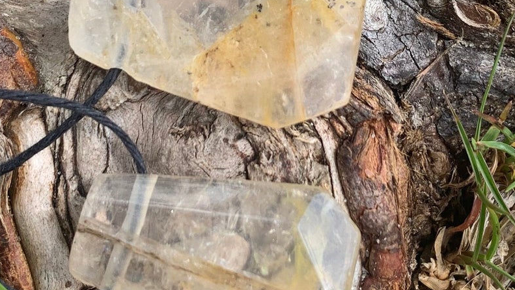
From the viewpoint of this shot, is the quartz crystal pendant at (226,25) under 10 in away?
yes
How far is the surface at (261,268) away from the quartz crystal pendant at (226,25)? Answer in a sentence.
It's about 1.5 in.
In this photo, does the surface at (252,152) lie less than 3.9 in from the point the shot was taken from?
no
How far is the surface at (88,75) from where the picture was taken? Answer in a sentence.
The camera is 6.4 in from the surface at (88,75).
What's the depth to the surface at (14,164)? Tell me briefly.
Close to 6.0 in.
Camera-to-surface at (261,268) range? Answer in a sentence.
I'd say 6.1 in.
